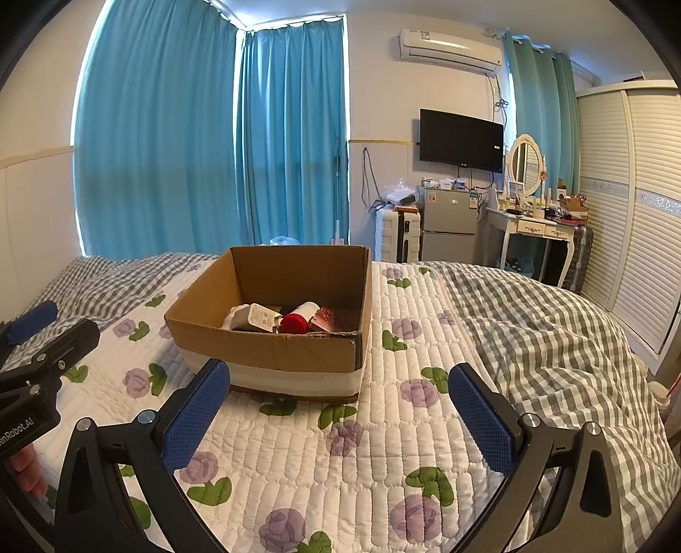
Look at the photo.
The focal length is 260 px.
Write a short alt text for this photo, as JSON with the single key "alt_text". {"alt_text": "A bedroom seen past black gripper jaws, with an open box of items on a bed and blue curtains behind it"}
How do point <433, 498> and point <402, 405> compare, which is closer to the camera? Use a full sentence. Looking at point <433, 498> and point <402, 405>, the camera sits closer to point <433, 498>.
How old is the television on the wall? The photo can't show how old the television is.
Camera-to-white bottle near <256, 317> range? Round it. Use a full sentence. In this image, the depth of the white bottle near <256, 317> is roughly 31 centimeters.
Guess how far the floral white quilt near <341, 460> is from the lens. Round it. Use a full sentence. In camera coordinates, the floral white quilt near <341, 460> has a depth of 21 centimeters.
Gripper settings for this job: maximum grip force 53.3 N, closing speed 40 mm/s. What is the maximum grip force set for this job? 53.3 N
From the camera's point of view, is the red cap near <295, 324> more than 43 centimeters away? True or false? false
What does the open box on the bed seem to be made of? Brown cardboard
